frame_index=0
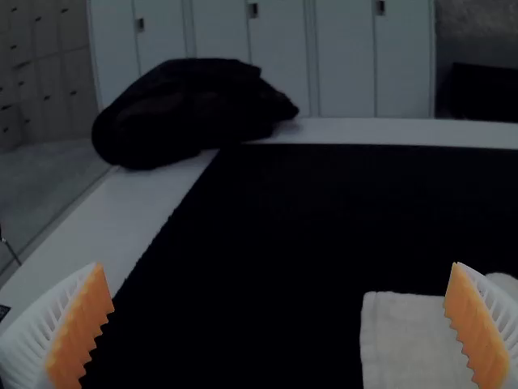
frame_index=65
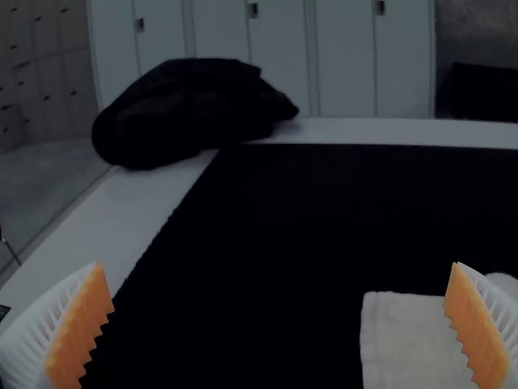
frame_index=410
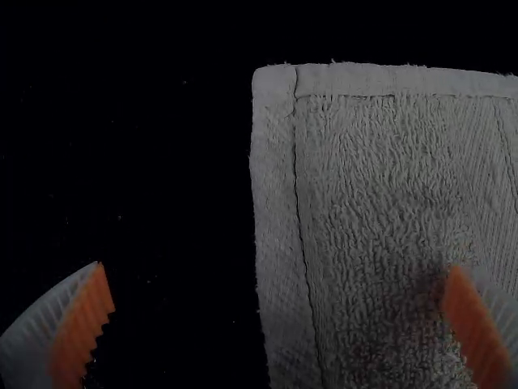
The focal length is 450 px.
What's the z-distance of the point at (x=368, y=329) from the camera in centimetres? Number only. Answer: 13
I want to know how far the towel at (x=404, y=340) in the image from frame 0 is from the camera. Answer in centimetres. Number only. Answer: 37
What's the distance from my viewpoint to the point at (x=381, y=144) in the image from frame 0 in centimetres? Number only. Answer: 86
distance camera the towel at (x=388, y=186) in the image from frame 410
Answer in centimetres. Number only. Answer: 13
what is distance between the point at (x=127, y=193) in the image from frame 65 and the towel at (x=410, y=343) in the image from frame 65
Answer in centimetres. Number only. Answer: 56
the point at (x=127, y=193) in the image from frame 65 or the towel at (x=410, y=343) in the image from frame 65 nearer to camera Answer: towel at (x=410, y=343) in the image from frame 65
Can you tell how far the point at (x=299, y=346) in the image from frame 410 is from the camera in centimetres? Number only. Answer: 12
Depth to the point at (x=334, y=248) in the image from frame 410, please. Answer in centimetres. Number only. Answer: 13
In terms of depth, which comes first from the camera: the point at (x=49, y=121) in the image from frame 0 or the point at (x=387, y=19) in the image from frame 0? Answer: point at (x=387, y=19) in the image from frame 0
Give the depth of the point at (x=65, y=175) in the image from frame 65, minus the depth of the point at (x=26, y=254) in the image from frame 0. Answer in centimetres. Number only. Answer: 107
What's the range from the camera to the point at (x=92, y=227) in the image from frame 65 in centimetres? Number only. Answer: 64
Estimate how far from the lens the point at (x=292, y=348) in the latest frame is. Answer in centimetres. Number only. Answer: 12
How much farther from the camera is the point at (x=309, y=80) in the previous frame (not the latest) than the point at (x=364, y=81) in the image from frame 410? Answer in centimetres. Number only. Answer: 328
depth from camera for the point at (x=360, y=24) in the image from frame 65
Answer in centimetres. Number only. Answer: 315
